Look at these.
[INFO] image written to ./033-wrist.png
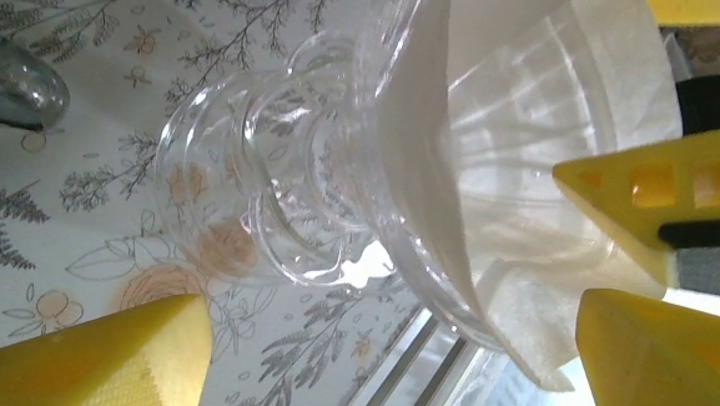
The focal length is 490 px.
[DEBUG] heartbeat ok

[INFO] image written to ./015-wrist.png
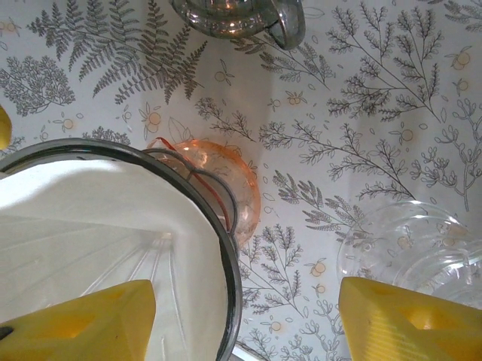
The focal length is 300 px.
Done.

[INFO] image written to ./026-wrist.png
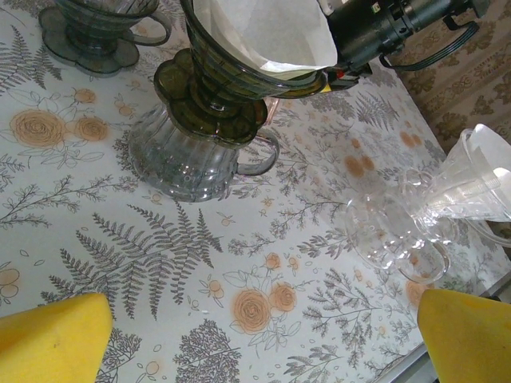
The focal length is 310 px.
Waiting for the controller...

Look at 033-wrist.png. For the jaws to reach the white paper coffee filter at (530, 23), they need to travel 1.6 inches right, 1.5 inches up and 3.0 inches forward.
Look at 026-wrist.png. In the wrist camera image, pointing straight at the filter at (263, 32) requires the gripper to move up.
